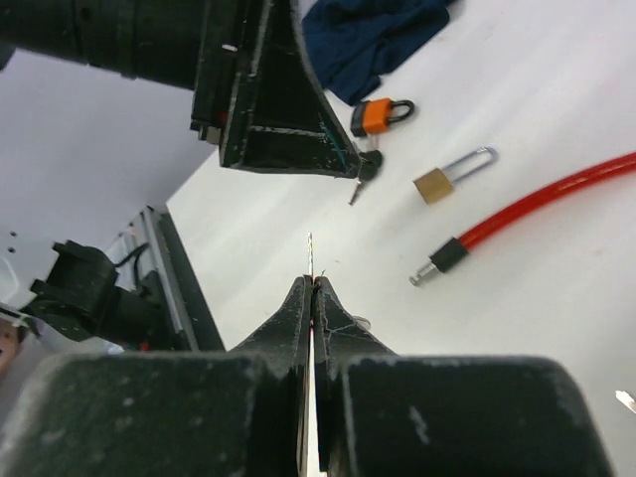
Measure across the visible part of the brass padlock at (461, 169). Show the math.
Actual span: about 7.5 cm
Edges: (420, 194), (495, 150)
Apparent span = sqrt((495 - 420)^2 + (194 - 150)^2) = 87 px
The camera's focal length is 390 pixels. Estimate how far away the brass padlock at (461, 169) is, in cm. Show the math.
Distance from the camera = focal length * actual span / apparent span = 390 * 7.5 / 87 = 33.6 cm
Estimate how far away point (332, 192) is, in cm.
43.9
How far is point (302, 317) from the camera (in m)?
0.101
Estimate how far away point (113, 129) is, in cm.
65.2
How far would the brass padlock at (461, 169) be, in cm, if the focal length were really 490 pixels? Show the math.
Distance from the camera = focal length * actual span / apparent span = 490 * 7.5 / 87 = 42.2 cm
